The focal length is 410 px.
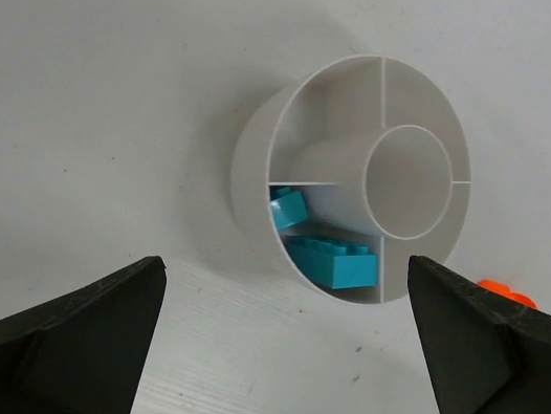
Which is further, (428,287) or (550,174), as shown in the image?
(550,174)

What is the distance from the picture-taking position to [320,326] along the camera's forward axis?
13.29 inches

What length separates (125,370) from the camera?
4.70 inches

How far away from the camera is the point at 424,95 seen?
259mm

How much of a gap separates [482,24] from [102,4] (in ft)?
1.124

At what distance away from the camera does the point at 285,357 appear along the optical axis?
0.326m

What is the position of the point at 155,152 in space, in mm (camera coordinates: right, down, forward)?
(-80, -36, 281)

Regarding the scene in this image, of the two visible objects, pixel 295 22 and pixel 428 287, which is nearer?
pixel 428 287

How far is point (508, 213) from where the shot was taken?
42.3 centimetres

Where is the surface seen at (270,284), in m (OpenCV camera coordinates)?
(-0.003, 0.060, 0.319)

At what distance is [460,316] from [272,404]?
0.870 feet

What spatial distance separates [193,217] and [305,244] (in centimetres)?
8.2

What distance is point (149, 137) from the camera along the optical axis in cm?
27.9

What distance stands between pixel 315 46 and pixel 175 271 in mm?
203

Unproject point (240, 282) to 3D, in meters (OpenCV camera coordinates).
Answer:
(-0.026, 0.057, 0.309)

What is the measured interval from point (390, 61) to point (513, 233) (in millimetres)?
291

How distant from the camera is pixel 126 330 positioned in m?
0.121

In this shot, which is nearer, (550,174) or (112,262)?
(112,262)

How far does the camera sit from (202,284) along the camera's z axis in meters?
0.297

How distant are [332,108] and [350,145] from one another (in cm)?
6.6

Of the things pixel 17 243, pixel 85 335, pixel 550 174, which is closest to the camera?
pixel 85 335

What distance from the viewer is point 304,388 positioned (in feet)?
1.098

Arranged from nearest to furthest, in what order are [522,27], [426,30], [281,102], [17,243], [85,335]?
[85,335], [281,102], [17,243], [426,30], [522,27]
